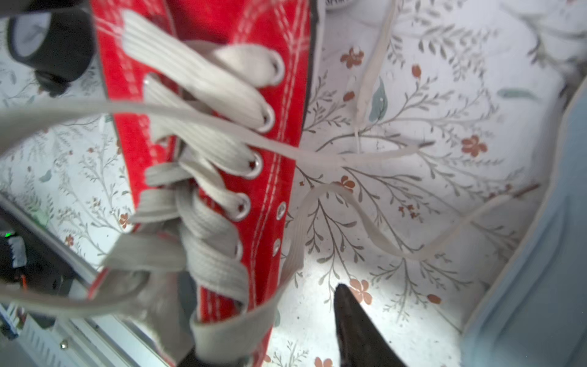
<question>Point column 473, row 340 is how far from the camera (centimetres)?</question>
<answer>~13.2 cm</answer>
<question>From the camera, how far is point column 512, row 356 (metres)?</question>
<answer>~0.126 m</answer>
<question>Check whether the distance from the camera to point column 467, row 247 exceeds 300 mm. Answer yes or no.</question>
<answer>No</answer>
